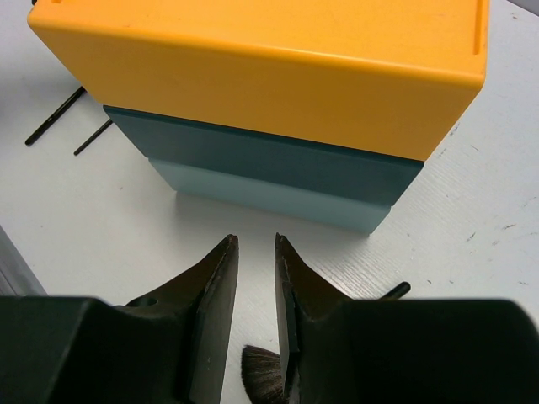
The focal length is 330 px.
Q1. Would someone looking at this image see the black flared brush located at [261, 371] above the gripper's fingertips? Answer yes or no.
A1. No.

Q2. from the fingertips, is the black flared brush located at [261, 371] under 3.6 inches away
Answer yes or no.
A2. No.

